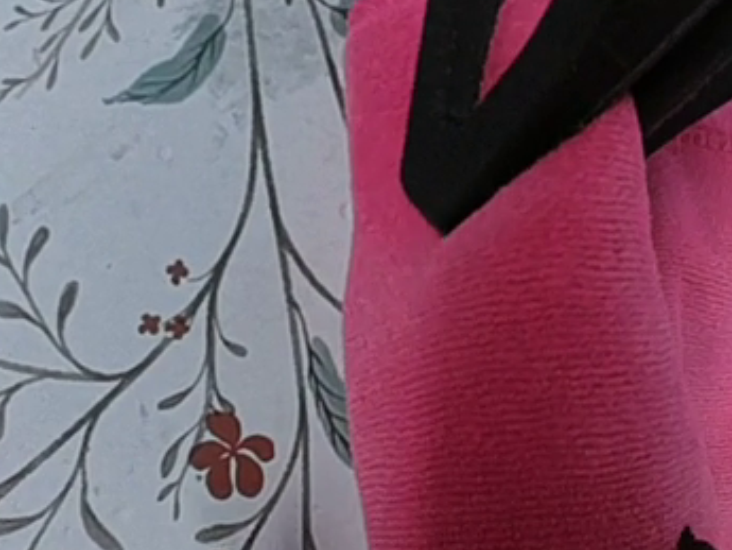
Query: How far away does the point at (196, 304) sit from the point where this was shot in millimetres? No need to be exact.
Result: 127
Query: The point at (111, 319) — depth in millimetres? No need to be exact.
Result: 122
Query: Guess how far the point at (338, 54) is from the lens. [millimetres] No need to be exact.
Result: 140
